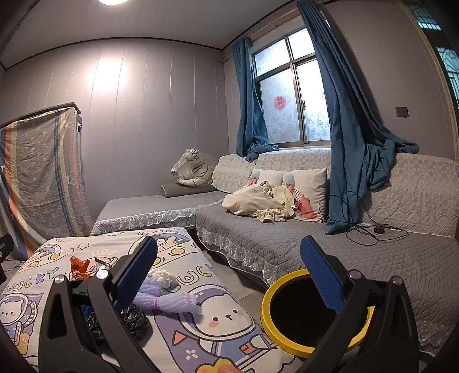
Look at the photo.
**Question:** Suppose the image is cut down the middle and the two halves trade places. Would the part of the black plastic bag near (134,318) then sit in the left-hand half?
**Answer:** no

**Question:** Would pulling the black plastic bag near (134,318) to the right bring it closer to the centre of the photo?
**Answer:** yes

